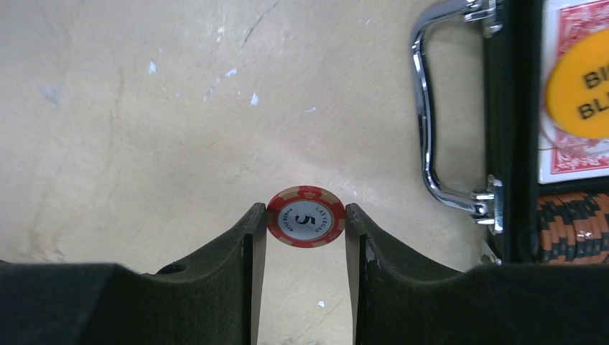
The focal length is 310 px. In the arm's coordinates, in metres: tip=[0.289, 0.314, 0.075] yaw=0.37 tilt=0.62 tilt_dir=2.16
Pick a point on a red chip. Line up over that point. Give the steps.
Red chip: pixel (305, 210)
Where the gripper would land: (306, 209)
Gap right in the picture ≈ 0.000 m
Gap up in the picture ≈ 0.001 m
Picture right, in the arm's axes = (cos(yaw), sin(yaw)) = (cos(0.37), sin(0.37)) = (0.932, 0.362)
Picture up, in the arm's axes = (-sin(yaw), cos(yaw)) = (-0.362, 0.932)
Move = gap right × picture right + gap up × picture up = 0.000 × (0.932, 0.362) + 0.001 × (-0.362, 0.932) = (0.000, 0.001) m
Target = tip + move = (0.289, 0.314) + (0.000, 0.001) = (0.289, 0.315) m
Distance to move = √(0.000² + 0.001²) = 0.001 m
Lined up before the move (within 0.02 m)? 0.001 < 0.02, so yes
